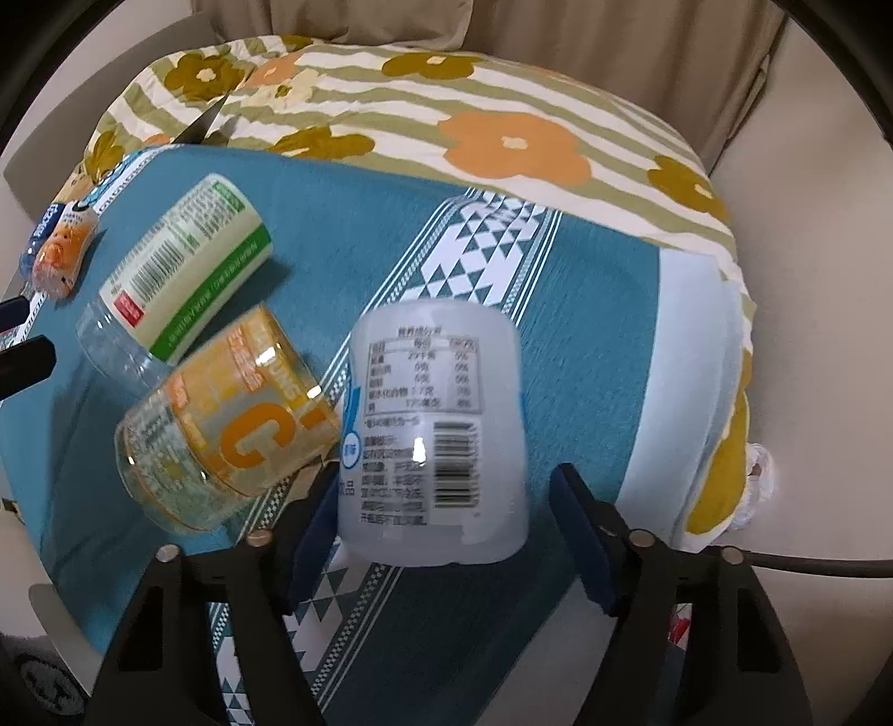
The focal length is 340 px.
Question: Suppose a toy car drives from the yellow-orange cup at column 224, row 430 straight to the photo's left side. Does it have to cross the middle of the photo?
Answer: No.

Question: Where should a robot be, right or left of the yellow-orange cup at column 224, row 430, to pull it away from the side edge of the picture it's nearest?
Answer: Right.

